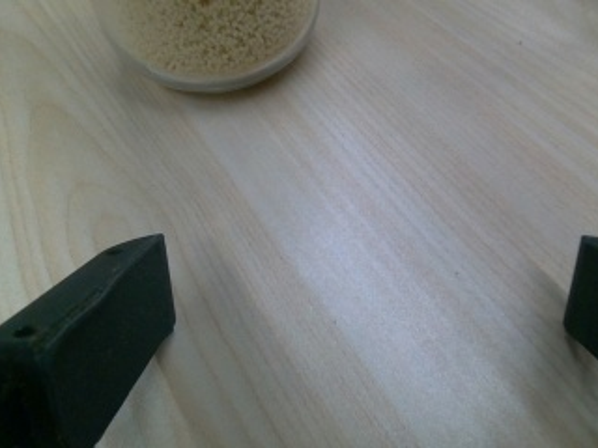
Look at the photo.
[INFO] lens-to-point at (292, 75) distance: 0.17 m
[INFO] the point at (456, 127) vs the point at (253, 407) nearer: the point at (253, 407)
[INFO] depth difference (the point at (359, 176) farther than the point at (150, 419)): 0.03 m
